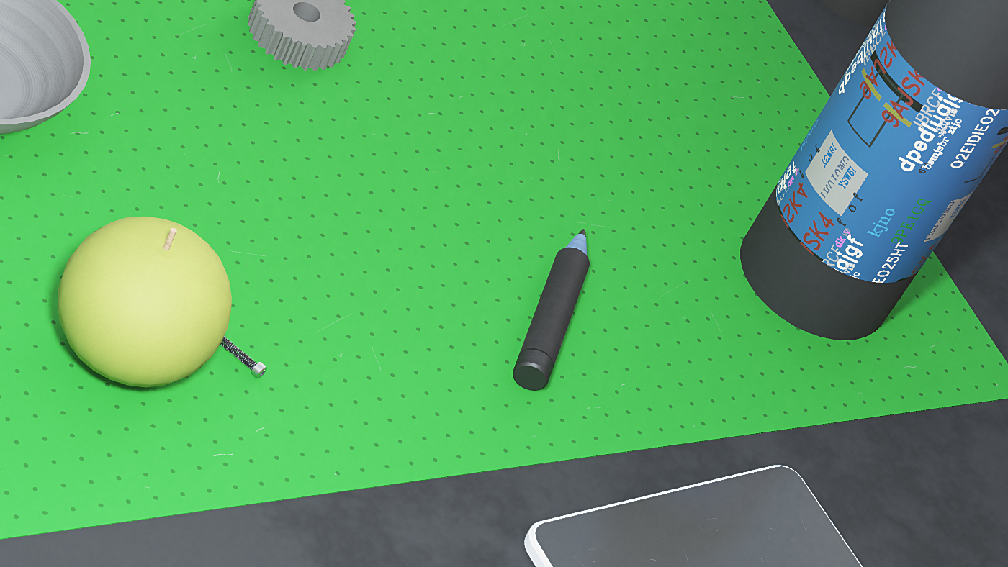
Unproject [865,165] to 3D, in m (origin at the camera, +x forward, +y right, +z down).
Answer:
(1.143, 0.157, -0.051)

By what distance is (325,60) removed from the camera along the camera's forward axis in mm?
1204

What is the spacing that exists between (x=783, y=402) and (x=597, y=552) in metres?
0.152

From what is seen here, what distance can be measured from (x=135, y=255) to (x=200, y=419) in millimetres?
77

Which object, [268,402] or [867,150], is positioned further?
[867,150]

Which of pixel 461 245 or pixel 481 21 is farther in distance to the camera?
pixel 481 21

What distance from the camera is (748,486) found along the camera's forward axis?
1.112 metres

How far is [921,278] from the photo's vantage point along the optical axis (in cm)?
126.3

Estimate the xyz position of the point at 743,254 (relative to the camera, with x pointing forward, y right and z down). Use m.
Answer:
(1.222, 0.111, -0.013)

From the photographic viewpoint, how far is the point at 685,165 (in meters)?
1.256

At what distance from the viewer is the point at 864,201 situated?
1.152 meters

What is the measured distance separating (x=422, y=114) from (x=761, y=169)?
175mm

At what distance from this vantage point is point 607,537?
1.062 metres

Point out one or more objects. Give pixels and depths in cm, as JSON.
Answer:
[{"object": "gear", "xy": [303, 31], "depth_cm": 119.9}, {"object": "marker", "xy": [552, 315], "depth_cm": 112.8}]

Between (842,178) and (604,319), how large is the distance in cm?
12.1

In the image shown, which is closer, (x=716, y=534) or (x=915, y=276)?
(x=716, y=534)

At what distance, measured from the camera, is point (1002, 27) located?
3.548 ft

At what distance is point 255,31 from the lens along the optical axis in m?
1.202
